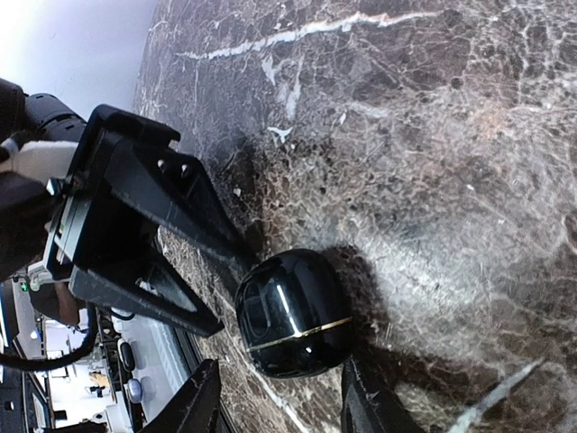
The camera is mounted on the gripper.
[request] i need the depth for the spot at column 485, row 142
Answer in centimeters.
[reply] 6.3
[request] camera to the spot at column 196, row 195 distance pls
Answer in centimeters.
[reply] 16.3
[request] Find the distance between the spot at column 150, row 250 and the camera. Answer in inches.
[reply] 7.1
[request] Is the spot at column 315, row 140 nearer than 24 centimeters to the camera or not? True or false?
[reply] true
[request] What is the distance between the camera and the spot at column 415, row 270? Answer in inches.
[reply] 3.2
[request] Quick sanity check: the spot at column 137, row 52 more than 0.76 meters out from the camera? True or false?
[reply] false
